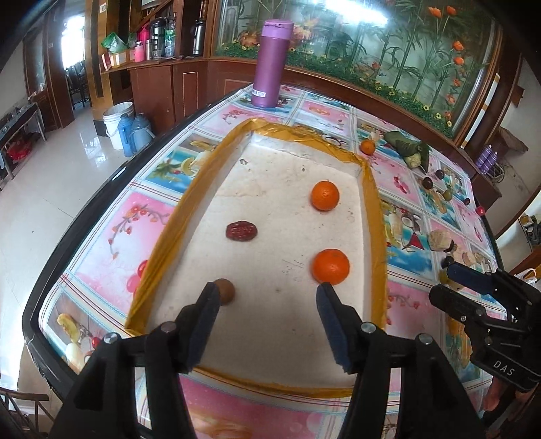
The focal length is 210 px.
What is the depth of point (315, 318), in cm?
16.7
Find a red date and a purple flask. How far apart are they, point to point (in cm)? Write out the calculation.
Red date: at (241, 231), depth ~ 19.2 cm
Purple flask: at (269, 83), depth ~ 36.2 cm
Offset across the image ~ 32.1 cm
Depth offset = 36.2 - 19.2 = 17.0 cm
Distance = sqrt(offset across the image**2 + depth offset**2) = sqrt(32.1**2 + 17.0**2) = 36.3 cm
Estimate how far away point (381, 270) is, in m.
0.169
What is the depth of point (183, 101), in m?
1.141
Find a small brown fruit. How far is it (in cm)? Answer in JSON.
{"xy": [226, 291], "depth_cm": 15.3}
